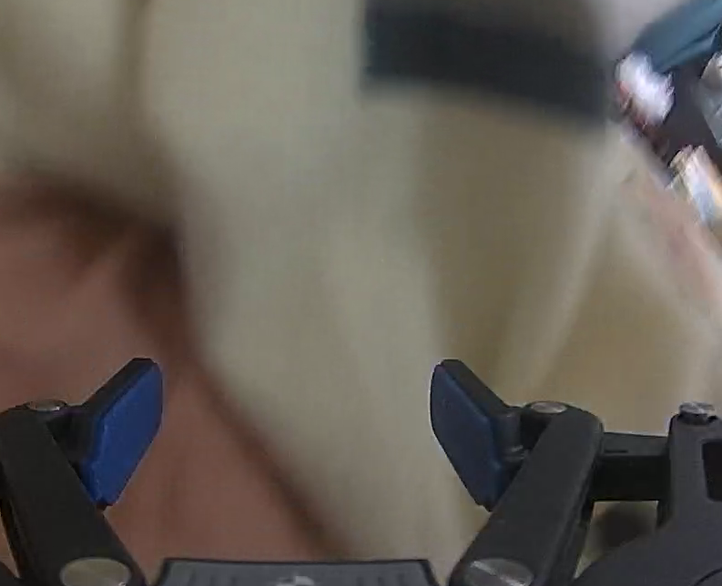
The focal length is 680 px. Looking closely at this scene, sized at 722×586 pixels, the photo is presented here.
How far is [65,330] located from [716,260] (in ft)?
3.433

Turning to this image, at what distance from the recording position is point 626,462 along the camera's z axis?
84mm

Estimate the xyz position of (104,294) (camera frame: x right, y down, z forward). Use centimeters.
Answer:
(-8.3, 0.2, 21.3)

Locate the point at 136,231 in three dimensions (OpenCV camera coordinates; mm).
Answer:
(-78, -21, 228)

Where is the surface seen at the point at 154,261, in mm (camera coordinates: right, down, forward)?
(-70, -10, 227)

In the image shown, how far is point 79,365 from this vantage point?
201mm

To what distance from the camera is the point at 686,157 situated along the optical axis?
1.894 m

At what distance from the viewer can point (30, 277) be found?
19.6 cm

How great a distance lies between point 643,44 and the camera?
2.342 m

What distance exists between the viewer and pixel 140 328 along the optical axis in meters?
0.217

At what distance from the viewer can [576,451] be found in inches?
3.38

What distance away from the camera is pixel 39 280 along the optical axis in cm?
19.9

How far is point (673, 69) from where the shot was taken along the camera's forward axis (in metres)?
2.194
